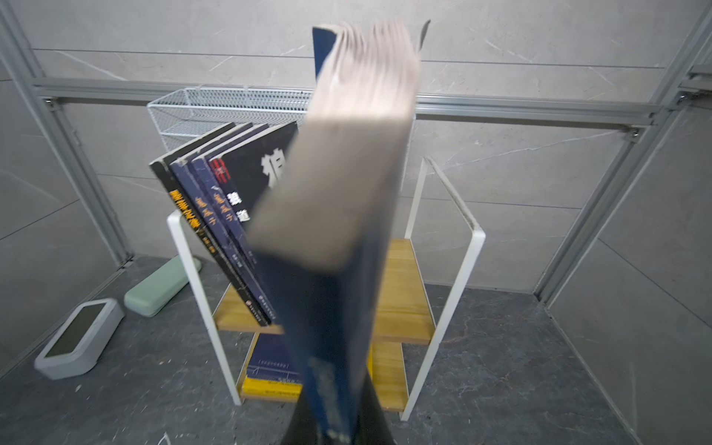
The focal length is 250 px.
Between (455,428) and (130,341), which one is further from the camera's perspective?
(130,341)

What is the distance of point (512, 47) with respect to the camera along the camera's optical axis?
1.384 feet

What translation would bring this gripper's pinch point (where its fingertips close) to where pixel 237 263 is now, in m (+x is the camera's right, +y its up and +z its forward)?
(-0.109, 0.009, 0.176)

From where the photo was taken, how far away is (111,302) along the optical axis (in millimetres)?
543

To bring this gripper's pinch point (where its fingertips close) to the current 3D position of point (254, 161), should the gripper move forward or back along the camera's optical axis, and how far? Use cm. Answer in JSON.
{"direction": "forward", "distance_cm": 16.5}

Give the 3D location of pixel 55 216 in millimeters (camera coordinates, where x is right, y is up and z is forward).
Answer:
(-674, 16, 592)

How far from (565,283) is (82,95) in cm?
115.8

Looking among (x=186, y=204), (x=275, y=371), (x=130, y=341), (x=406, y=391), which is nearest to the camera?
(x=186, y=204)

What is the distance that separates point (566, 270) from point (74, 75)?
1.18 metres

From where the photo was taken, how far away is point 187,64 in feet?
1.60

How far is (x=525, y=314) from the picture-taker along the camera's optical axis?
601mm

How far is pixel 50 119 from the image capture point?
0.55 meters

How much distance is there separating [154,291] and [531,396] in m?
0.80

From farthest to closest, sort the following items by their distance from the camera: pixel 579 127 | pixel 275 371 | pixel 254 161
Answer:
1. pixel 579 127
2. pixel 275 371
3. pixel 254 161

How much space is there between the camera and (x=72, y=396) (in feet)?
1.44

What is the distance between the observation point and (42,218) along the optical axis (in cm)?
56.9

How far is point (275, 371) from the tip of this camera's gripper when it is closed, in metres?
0.36

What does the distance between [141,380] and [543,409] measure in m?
0.73

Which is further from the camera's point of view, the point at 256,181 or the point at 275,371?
the point at 275,371

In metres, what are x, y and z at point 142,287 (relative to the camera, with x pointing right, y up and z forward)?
(-0.456, -0.140, 0.579)

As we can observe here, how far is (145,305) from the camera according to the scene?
55.0cm

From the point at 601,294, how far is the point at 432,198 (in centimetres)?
40.0

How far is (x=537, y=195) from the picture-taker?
0.55 meters

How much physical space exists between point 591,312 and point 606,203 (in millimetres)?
224

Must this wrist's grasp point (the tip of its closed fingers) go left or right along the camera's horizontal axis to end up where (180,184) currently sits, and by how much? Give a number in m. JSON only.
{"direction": "left", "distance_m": 0.141}

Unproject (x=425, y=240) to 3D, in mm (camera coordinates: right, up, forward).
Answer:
(217, -43, 634)

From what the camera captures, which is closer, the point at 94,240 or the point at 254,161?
the point at 254,161
